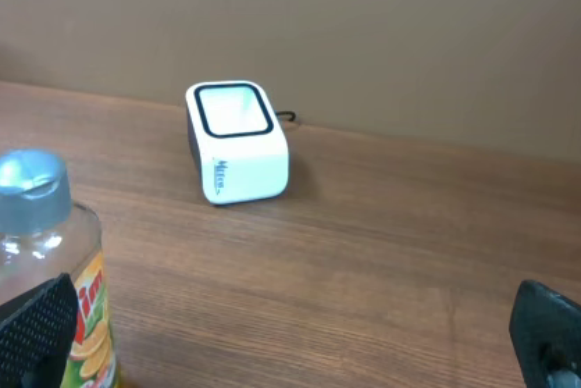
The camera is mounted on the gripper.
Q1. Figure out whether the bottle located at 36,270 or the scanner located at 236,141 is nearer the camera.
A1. bottle

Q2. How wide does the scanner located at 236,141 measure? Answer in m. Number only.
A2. 0.093

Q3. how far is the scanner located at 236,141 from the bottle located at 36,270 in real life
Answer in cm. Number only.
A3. 26.9

